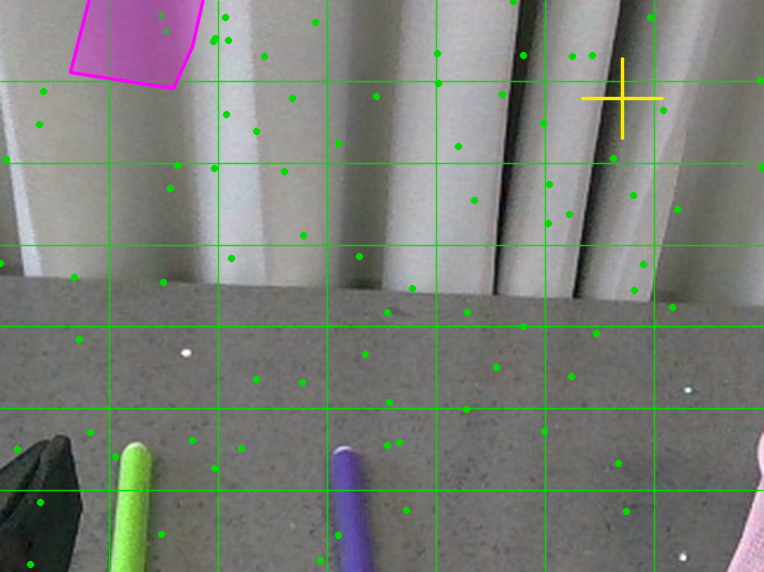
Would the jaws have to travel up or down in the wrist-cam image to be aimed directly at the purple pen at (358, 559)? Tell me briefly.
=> It's down.
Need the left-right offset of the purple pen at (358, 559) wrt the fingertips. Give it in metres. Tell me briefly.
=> For the purple pen at (358, 559): 0.011 m to the left.
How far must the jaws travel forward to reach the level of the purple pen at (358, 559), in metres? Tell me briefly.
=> 0.238 m.
